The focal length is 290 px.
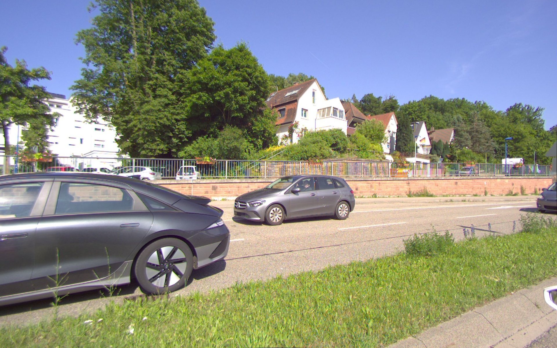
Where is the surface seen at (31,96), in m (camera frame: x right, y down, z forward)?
(-12.30, -3.78, 14.12)

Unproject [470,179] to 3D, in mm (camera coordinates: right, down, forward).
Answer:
(15281, 292, 23006)

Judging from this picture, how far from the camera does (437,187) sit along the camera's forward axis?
2167cm

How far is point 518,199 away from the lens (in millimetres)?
19830

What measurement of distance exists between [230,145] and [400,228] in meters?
19.5

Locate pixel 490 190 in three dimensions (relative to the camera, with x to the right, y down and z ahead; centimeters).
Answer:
(1774, 119, 2413)

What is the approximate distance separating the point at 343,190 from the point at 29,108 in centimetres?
1343

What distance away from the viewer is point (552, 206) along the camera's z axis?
1292 cm

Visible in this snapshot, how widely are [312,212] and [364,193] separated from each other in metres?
10.8

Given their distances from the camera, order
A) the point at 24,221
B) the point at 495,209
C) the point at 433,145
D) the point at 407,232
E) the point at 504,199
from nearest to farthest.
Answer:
the point at 24,221 → the point at 407,232 → the point at 495,209 → the point at 504,199 → the point at 433,145

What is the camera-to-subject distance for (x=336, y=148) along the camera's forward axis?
88.2ft

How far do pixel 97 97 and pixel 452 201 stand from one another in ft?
101

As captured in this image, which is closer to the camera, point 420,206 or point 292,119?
point 420,206

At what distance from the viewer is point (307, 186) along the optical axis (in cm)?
1005

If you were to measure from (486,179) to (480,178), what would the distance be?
30.6 inches

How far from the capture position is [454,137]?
7072cm

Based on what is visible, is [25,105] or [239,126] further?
[239,126]

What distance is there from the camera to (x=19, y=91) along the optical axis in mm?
12775

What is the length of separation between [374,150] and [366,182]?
13.7 metres

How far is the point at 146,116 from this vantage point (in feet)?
82.4

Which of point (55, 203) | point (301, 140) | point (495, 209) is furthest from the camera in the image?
point (301, 140)

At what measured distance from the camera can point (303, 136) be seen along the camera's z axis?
85.8 feet

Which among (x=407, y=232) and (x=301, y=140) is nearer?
(x=407, y=232)
